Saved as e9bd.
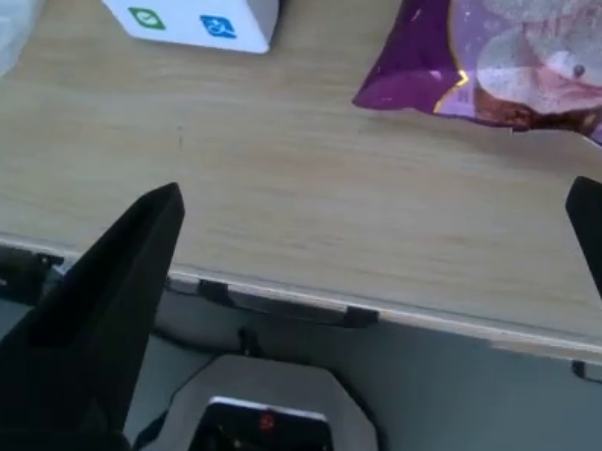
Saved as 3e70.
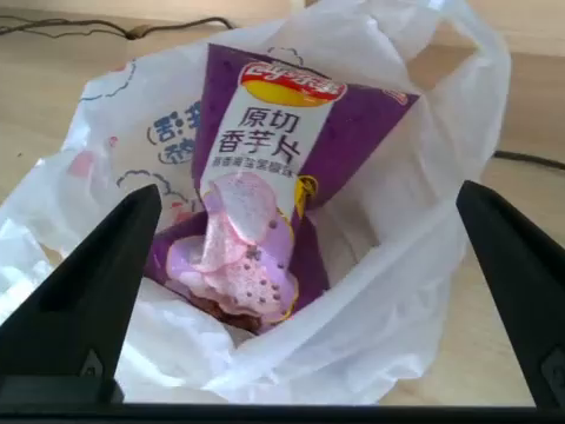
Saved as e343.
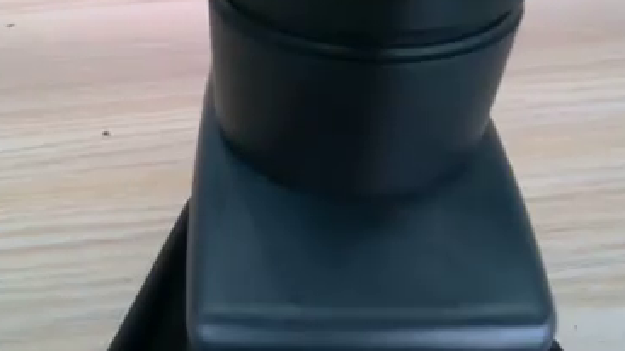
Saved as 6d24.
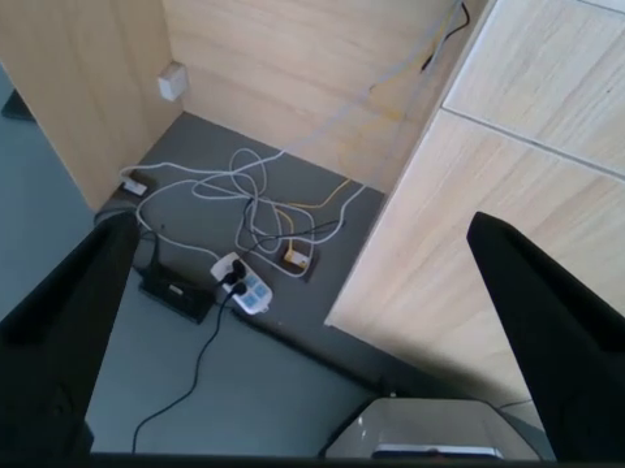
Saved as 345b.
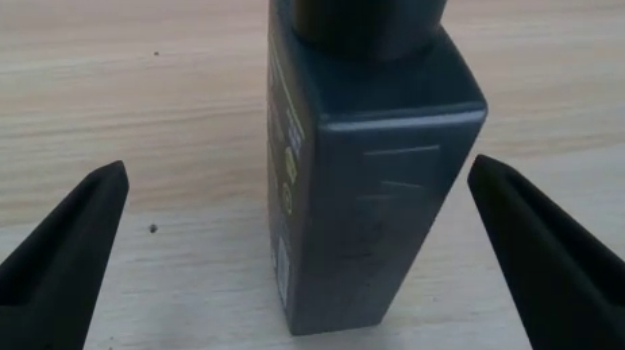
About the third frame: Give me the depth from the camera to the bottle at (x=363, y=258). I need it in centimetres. 6.7
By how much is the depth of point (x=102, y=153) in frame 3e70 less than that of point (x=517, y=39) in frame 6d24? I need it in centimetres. 9.6
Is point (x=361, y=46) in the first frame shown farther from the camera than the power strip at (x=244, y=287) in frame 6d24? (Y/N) N
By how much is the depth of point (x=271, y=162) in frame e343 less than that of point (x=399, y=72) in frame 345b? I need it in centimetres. 2.1
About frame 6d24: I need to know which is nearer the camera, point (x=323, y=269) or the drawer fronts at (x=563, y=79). drawer fronts at (x=563, y=79)
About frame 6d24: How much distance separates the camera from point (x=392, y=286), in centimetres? 75.8
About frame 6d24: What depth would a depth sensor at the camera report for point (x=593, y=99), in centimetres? 38.2
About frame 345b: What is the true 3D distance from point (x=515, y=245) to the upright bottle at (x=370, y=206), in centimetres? 3.4
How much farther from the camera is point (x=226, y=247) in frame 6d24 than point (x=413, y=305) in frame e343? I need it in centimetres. 104.9
